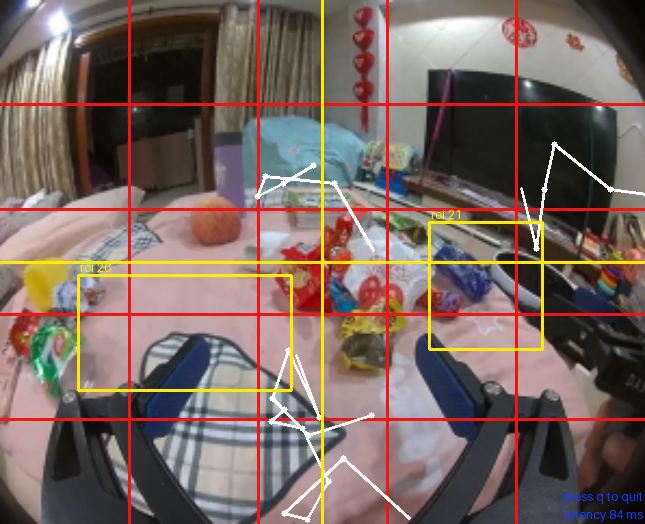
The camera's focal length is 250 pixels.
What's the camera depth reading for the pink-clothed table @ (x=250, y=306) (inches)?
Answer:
10.9
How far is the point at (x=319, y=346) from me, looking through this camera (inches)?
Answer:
9.0
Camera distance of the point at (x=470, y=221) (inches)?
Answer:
45.0
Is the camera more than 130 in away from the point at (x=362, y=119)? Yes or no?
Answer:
No.
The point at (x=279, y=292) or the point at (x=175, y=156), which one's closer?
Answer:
point at (x=279, y=292)
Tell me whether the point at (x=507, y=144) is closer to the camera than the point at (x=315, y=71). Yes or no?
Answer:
Yes.
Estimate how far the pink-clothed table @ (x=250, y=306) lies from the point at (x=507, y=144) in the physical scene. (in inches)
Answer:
56.0
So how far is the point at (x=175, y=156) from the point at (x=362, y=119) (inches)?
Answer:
107.1
